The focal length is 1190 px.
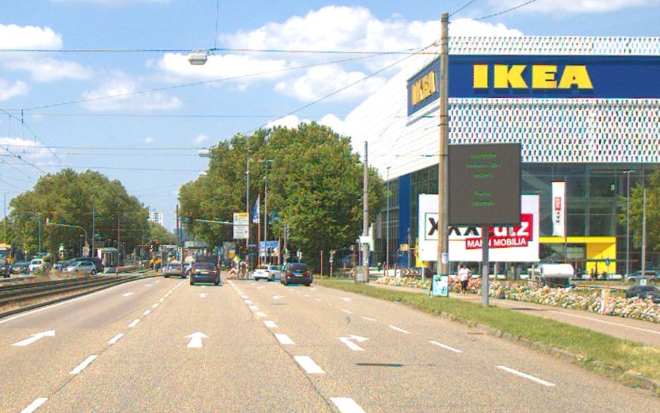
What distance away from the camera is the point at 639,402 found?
1379 centimetres

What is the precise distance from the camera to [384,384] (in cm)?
1480

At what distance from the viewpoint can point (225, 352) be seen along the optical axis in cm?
1949

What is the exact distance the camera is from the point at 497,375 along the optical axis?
659 inches

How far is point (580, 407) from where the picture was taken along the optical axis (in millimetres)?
13044

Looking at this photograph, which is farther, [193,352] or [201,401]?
[193,352]

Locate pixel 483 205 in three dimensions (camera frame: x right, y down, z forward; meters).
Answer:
(5.21, -0.01, 41.18)

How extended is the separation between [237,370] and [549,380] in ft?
13.8

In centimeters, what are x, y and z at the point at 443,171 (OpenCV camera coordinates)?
(483, -140, 5145)

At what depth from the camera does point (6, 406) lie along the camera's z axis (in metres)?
11.9

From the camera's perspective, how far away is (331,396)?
43.2ft

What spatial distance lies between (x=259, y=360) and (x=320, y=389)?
161 inches

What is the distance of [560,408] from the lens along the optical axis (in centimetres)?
1282

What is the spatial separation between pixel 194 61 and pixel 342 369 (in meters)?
27.1

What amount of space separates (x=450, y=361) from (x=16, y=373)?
682cm

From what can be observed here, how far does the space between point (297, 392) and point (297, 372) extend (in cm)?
238

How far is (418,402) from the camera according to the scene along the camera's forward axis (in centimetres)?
1297

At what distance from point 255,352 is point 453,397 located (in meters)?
6.63

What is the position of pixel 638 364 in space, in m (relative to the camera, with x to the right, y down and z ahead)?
(4.36, 2.15, 17.15)
